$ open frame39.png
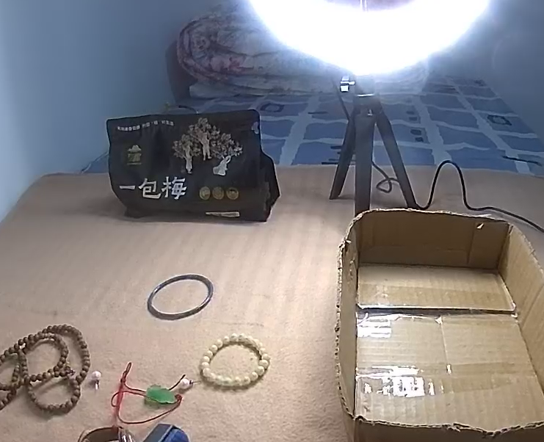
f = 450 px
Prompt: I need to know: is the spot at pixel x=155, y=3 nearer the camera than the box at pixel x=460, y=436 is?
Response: No

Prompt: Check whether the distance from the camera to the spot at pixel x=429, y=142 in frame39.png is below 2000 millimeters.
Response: Yes

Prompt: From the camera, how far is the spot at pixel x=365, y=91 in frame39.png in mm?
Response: 512

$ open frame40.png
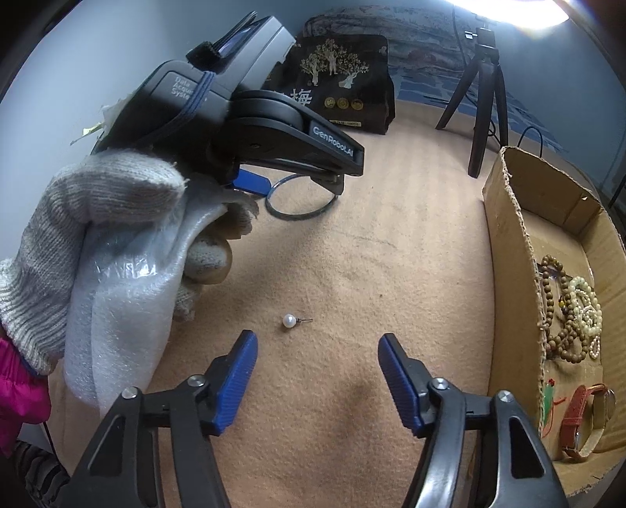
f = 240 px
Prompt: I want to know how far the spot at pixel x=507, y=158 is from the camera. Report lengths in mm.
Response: 152

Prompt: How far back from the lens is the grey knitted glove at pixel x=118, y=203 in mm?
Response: 56

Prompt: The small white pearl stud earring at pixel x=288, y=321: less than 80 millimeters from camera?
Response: No

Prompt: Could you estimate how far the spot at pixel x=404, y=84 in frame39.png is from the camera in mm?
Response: 1263

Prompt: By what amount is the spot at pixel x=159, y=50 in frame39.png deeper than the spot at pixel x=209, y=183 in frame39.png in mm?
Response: 658

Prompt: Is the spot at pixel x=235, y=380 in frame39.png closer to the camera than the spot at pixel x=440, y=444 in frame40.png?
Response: No

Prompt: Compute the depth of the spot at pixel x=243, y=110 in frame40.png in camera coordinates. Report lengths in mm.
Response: 75

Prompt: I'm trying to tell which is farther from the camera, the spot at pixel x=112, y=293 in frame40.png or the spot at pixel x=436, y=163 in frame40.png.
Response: spot at pixel x=436, y=163 in frame40.png

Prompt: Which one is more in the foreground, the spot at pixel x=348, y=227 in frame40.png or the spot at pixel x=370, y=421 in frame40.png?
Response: spot at pixel x=370, y=421 in frame40.png

